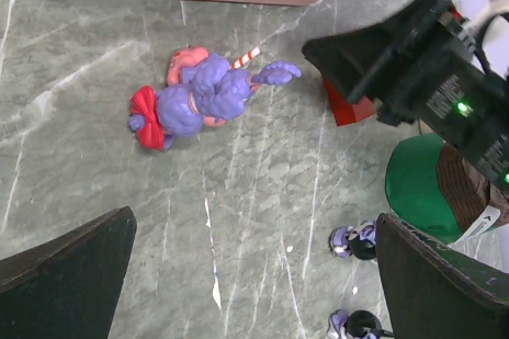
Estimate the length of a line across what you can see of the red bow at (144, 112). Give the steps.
Physical size ≈ 4.1 cm
Edge pixels: (140, 89), (152, 148)
Apparent size = sqrt((152 - 140)^2 + (148 - 89)^2) = 60 px
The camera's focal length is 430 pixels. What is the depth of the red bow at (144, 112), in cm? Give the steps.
Distance = focal length * physical size / apparent size = 430 * 4.1 / 60 = 29.4 cm
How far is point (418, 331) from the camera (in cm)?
10.4
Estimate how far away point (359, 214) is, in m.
0.474
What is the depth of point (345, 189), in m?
0.463
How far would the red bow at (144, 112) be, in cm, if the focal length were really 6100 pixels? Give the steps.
Distance = focal length * physical size / apparent size = 6100 * 4.1 / 60 = 416.8 cm
